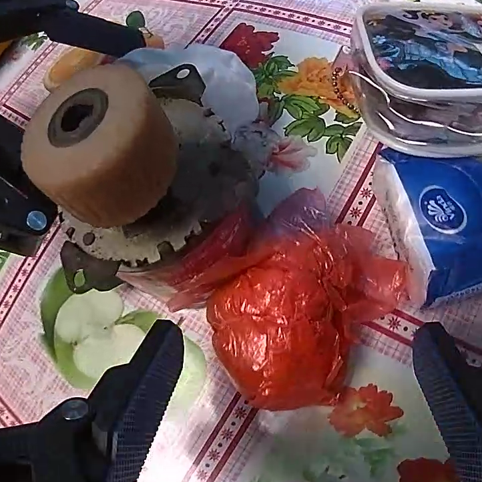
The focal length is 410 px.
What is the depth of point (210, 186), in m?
0.11
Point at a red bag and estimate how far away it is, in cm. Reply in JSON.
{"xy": [286, 308], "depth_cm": 11.2}
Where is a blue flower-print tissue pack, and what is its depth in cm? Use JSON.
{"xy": [471, 224], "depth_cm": 12.5}
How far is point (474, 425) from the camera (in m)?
0.07
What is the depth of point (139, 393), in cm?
8.2
